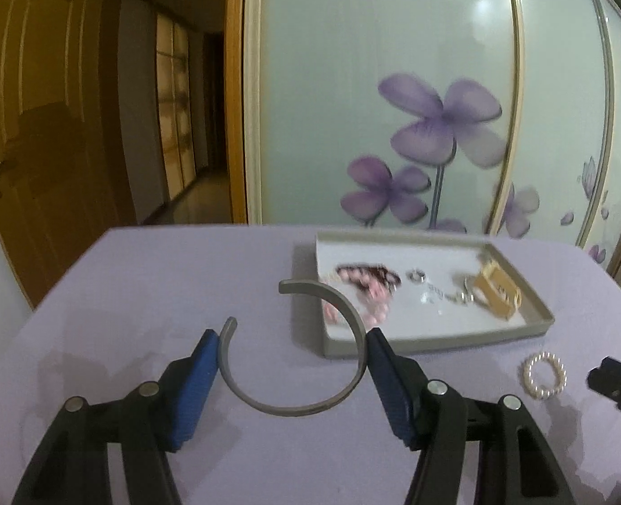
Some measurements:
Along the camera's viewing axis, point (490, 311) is twenty-nine centimetres out.
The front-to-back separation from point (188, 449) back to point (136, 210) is one hundred sixty-one centimetres.
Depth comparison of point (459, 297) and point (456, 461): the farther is point (459, 297).
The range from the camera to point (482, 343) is twenty-three centimetres.
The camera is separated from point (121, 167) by one hundred thirty-seven centimetres.
